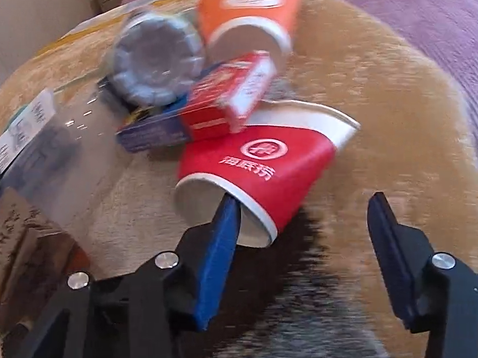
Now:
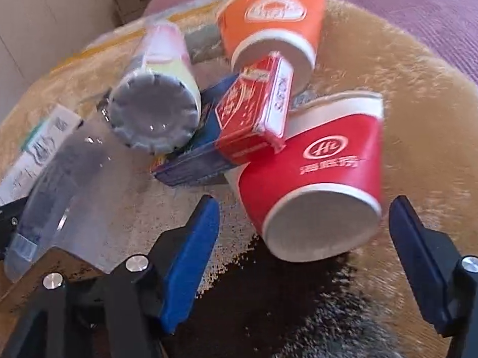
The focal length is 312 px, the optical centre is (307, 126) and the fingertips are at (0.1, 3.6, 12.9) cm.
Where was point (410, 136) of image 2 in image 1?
[381, 121]
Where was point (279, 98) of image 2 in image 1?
[252, 86]
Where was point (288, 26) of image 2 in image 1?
[265, 13]
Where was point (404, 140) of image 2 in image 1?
[376, 125]
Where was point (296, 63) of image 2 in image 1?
[271, 49]
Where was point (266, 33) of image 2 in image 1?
[242, 20]
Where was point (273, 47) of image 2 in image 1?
[249, 34]
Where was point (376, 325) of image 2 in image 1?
[346, 303]
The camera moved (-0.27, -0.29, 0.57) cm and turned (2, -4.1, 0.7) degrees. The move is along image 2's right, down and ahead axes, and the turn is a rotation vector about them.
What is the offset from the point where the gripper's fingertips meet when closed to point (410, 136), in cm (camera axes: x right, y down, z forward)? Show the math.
Same point in image 1: (381, 121)
Lens distortion: small
With the camera's turn undone = (381, 121) rotated by (-2, 4.1, -0.7) degrees = (405, 131)
Shift in x = 405 - 410 = -5 px, too small to triangulate
Depth by eye ≈ 17.4 cm
Right of the camera ≈ 6.0 cm
Down from the camera ≈ 0.5 cm
Offset = (right, down, depth) - fingertips = (6.0, 0.5, 17.4) - (0.1, 3.6, 12.9) = (5.9, -3.1, 4.5) cm
Between the fingers? no
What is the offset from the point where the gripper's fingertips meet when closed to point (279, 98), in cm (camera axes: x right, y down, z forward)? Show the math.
Same point in image 1: (252, 86)
Lens distortion: small
With the camera's turn undone = (252, 86) rotated by (-2, 4.1, -0.7) degrees = (275, 98)
Shift in x = 275 - 279 = -4 px, too small to triangulate
Depth by eye ≈ 13.2 cm
Right of the camera = (x - centre x) · depth / focal length = (279 - 307) · 13.2 / 312 = -1.2 cm
Down from the camera = (y - centre y) · depth / focal length = (98 - 126) · 13.2 / 312 = -1.2 cm
Offset = (right, down, depth) - fingertips = (-1.2, -1.2, 13.2) - (0.1, 3.6, 12.9) = (-1.3, -4.8, 0.3) cm
Between the fingers? no
